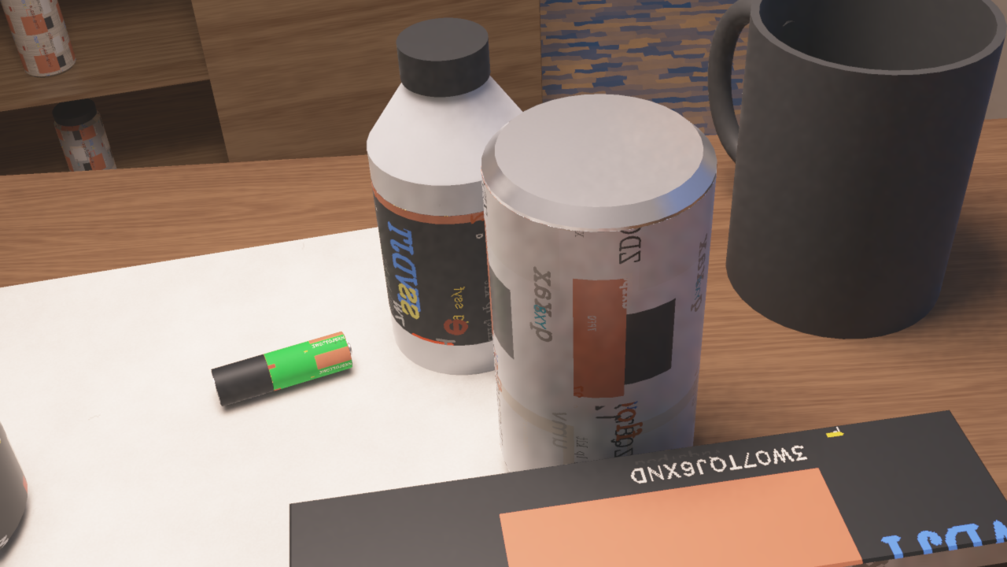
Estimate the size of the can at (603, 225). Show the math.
Real size: about 10.9 cm
Edges: (594, 94), (619, 456)
Size in pixels = sqrt((619 - 594)^2 + (456 - 94)^2) = 363 px
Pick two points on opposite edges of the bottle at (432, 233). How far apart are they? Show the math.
Real size: about 12.9 cm
Edges: (418, 364), (456, 18)
Size in pixels = sqrt((456 - 418)^2 + (364 - 18)^2) = 348 px
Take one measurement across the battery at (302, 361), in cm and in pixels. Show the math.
Real size: about 5.0 cm
Edges: (216, 387), (351, 347)
Size in pixels = sqrt((351 - 216)^2 + (387 - 347)^2) = 141 px
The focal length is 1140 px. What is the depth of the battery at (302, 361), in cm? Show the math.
Depth = focal length * real size / size in pixels = 1140 * 5.0 / 141 = 40.4 cm
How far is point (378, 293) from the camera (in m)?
0.465
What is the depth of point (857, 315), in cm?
42.5
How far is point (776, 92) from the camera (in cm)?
38.9
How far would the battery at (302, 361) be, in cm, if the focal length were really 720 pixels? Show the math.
Depth = focal length * real size / size in pixels = 720 * 5.0 / 141 = 25.5 cm
